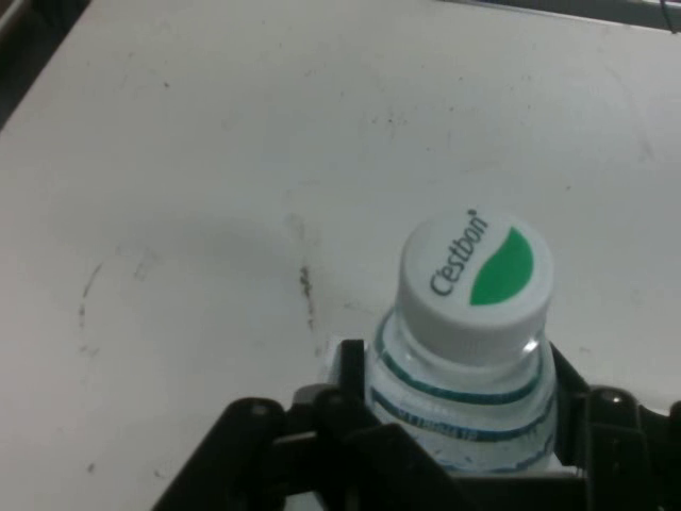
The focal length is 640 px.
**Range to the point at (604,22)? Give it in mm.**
497 mm

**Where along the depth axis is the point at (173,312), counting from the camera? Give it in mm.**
342 mm

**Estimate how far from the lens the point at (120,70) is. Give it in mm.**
453 mm

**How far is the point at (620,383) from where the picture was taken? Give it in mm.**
324 mm

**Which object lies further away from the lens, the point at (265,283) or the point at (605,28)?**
the point at (605,28)

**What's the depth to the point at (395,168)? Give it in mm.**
406 mm

